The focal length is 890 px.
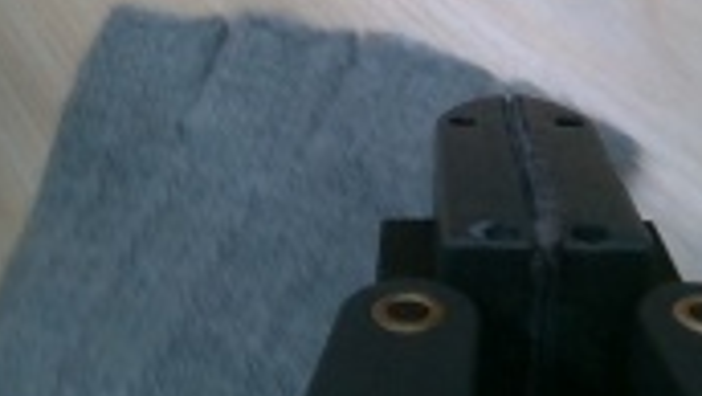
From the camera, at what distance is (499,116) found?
0.347 feet

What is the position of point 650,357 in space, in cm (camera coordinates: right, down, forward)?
(2.3, 1.2, 6.8)

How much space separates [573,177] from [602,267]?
14 mm

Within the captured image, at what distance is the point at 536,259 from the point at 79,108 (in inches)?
4.25

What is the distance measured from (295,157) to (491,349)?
0.072 meters

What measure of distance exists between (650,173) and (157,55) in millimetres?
89

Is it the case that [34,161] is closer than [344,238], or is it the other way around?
[344,238]

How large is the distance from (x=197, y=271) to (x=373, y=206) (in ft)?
0.096

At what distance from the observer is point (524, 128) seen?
0.328ft

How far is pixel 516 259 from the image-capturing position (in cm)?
7.7

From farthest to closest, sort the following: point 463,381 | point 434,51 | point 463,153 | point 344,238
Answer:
point 434,51 > point 344,238 > point 463,153 > point 463,381

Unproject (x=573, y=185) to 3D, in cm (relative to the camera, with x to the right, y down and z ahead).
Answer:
(2.2, -0.1, 8.6)

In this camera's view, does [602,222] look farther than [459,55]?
No

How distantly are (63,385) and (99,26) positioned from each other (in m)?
0.068

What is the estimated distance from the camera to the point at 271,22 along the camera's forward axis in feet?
0.530

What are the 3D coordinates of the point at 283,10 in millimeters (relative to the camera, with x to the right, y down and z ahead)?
(-12, -35, 165)

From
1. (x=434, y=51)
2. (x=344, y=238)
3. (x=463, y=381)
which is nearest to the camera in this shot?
(x=463, y=381)

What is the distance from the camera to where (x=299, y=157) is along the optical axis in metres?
0.145

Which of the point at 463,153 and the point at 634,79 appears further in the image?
the point at 634,79

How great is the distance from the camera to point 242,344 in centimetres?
12.6

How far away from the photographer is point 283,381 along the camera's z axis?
0.117 meters

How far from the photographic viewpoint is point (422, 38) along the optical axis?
157 mm

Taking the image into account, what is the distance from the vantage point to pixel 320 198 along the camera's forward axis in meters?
0.142
